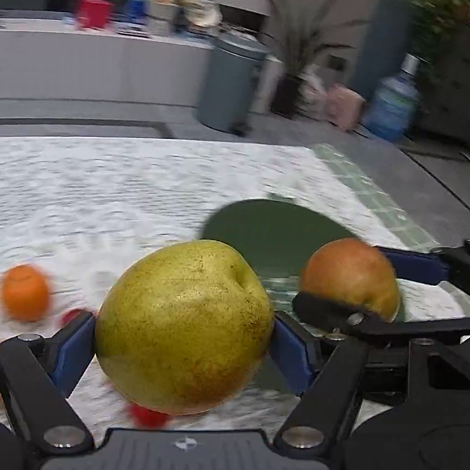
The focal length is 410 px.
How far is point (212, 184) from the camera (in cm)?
56.2
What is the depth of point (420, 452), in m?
0.048
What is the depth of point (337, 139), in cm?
210.4
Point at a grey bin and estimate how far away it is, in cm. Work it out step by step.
Pixel: (230, 83)
Endpoints: (205, 75), (255, 89)
Apparent span = √((255 − 205)² + (89 − 75)²) = 52 px
Real span ≈ 22.7 cm
Depth = focal length × real span / apparent span = 410 × 22.7 / 52 = 179.0 cm
